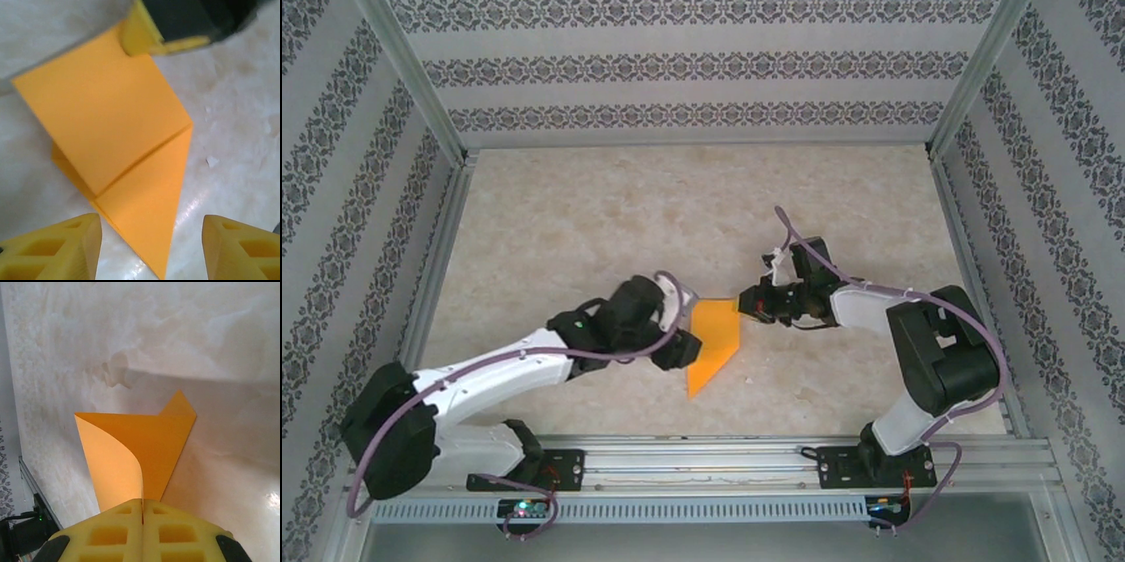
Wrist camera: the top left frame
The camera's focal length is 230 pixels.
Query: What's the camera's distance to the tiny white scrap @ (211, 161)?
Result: approximately 23.5 centimetres
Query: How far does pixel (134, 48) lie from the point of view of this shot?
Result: approximately 16.8 centimetres
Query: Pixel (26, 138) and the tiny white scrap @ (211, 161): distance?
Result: approximately 17.4 centimetres
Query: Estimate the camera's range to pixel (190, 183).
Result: approximately 22.3 centimetres
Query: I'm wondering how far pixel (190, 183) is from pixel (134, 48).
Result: approximately 13.3 centimetres
